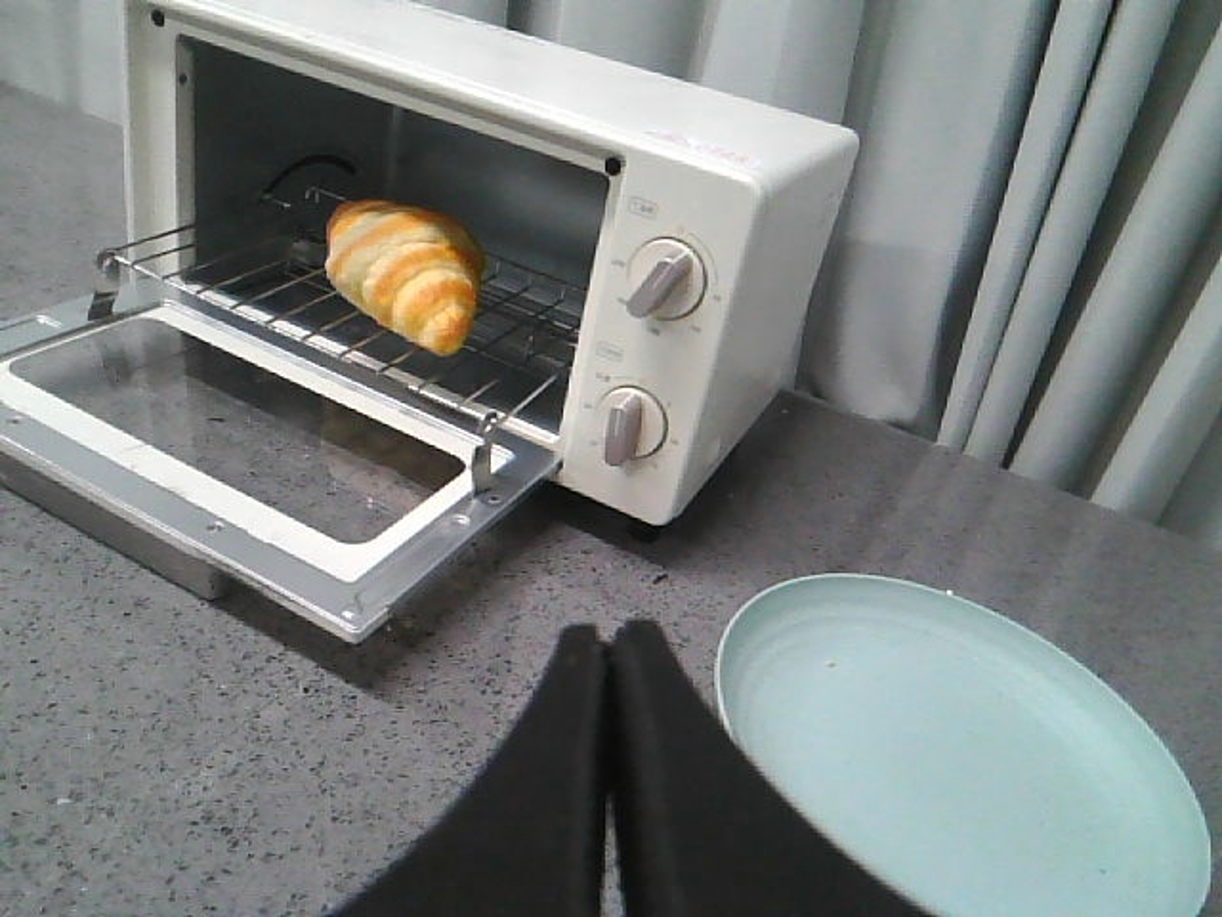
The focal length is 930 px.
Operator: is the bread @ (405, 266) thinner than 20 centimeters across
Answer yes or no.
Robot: Yes
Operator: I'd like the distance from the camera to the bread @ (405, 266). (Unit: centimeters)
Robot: 48.1 centimeters
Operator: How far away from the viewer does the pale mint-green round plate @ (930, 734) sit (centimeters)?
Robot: 41.2 centimeters
